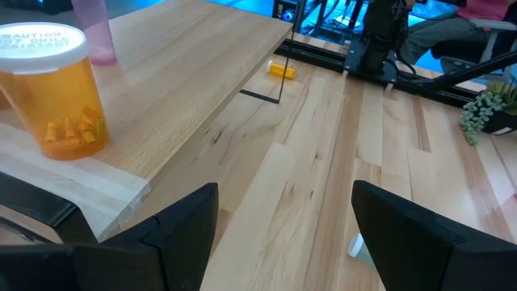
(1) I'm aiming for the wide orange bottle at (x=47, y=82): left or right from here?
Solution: Left.
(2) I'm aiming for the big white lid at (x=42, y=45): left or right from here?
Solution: Left.
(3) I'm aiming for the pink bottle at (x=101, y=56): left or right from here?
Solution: Left.
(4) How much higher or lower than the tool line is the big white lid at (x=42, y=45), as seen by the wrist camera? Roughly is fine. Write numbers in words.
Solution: Six centimetres up.
